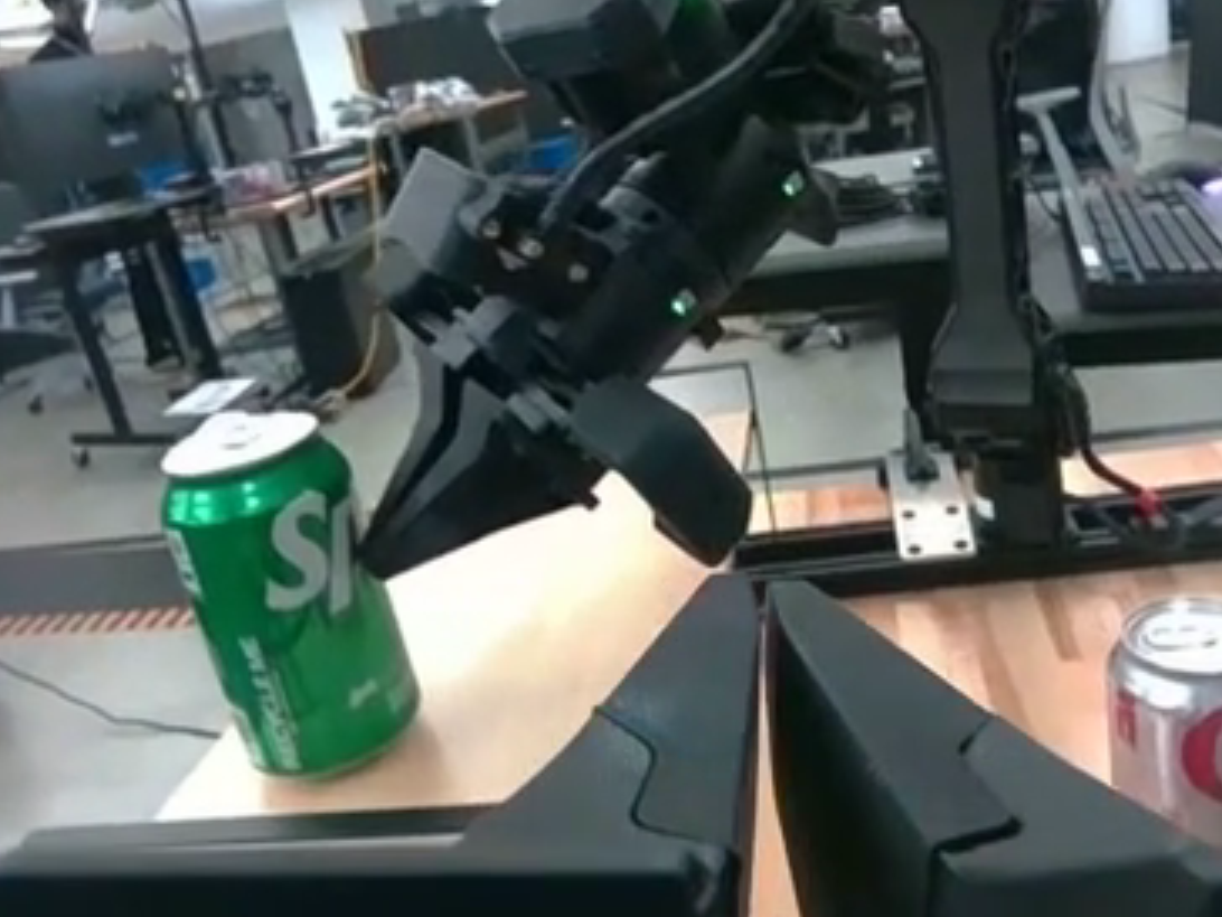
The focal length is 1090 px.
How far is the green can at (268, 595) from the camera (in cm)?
35.0
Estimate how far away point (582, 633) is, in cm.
45.8
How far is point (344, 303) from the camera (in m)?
4.437
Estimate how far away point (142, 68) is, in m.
3.924
